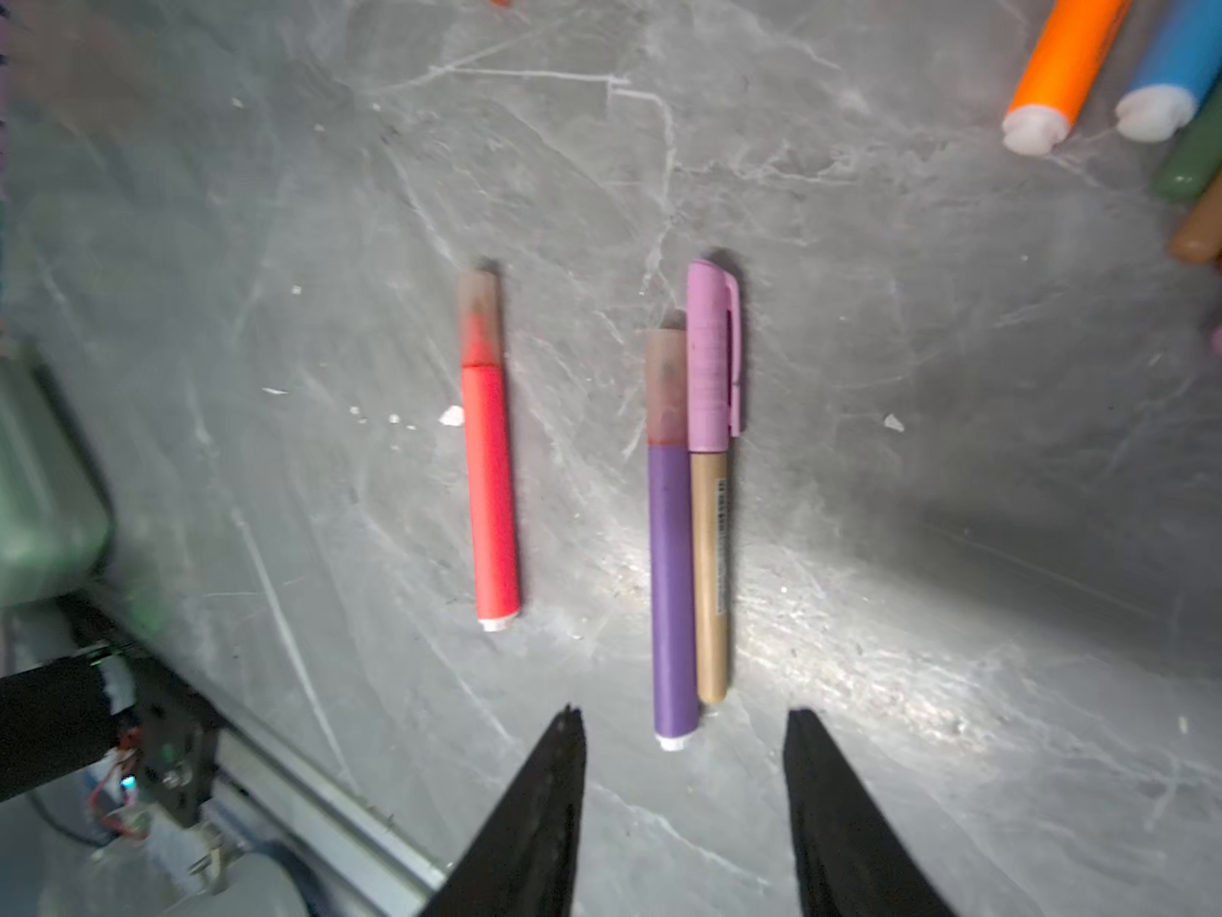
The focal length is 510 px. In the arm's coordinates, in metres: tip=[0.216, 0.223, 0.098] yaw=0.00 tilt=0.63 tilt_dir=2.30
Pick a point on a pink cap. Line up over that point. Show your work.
Pink cap: at (716, 329)
Spot straight below the gripper: (786, 602)
Error right in the image ~ -0.019 m
Error up in the image ~ 0.083 m
Image right, in the arm's axes = (cos(yaw), sin(yaw)) = (cos(0.00), sin(0.00)) = (1.000, 0.000)
Image up, in the arm's axes = (-sin(yaw), cos(yaw)) = (0.000, 1.000)
Move = error right * image right + error up * image up = -0.019 * (1.000, 0.000) + 0.083 * (0.000, 1.000) = (-0.019, 0.083) m
Goal = tip + move = (0.216, 0.223) + (-0.019, 0.083) = (0.197, 0.306) m
Distance to move = sqrt((-0.019)**2 + 0.083**2) = 0.085 m
Already lined up (within 0.02 m)? 0.085 >= 0.02, so no
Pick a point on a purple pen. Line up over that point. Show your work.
Purple pen: at (670, 479)
Spot straight below the gripper: (786, 602)
Error right in the image ~ -0.035 m
Error up in the image ~ 0.038 m
Image right, in the arm's axes = (cos(yaw), sin(yaw)) = (cos(0.00), sin(0.00)) = (1.000, 0.000)
Image up, in the arm's axes = (-sin(yaw), cos(yaw)) = (0.000, 1.000)
Move = error right * image right + error up * image up = -0.035 * (1.000, 0.000) + 0.038 * (0.000, 1.000) = (-0.035, 0.038) m
Goal = tip + move = (0.216, 0.223) + (-0.035, 0.038) = (0.181, 0.261) m
Distance to move = sqrt((-0.035)**2 + 0.038**2) = 0.052 m
Already lined up (within 0.02 m)? 0.052 >= 0.02, so no
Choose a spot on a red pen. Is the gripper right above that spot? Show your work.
Red pen: at (486, 428)
Spot straight below the gripper: (786, 602)
Error right in the image ~ -0.114 m
Error up in the image ~ 0.054 m
Image right, in the arm's axes = (cos(yaw), sin(yaw)) = (cos(0.00), sin(0.00)) = (1.000, 0.000)
Image up, in the arm's axes = (-sin(yaw), cos(yaw)) = (0.000, 1.000)
Move = error right * image right + error up * image up = -0.114 * (1.000, 0.000) + 0.054 * (0.000, 1.000) = (-0.114, 0.054) m
Goal = tip + move = (0.216, 0.223) + (-0.114, 0.054) = (0.102, 0.277) m
Distance to move = sqrt((-0.114)**2 + 0.054**2) = 0.126 m
Lined up (within 0.02 m)? 0.126 >= 0.02, so no
